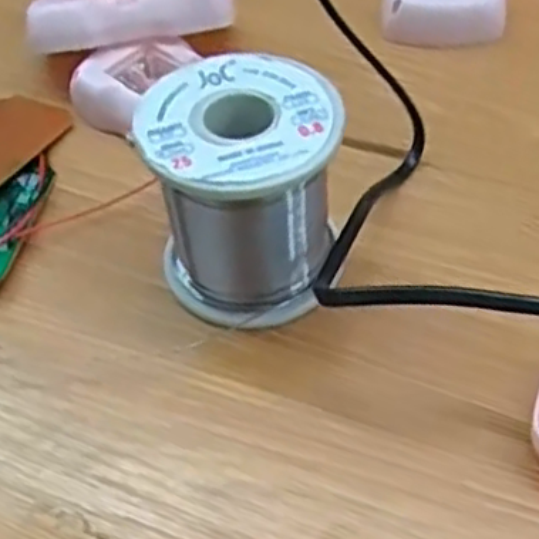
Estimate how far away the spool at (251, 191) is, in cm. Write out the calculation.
Endpoints: (237, 53), (239, 329)
Physical size ≈ 9.0 cm
Size in the image = √((239 - 237)² + (329 - 53)²) = 276 px
Focal length ≈ 860 px
Distance = focal length × physical size / size in the image = 860 × 9.0 / 276 = 28.0 cm
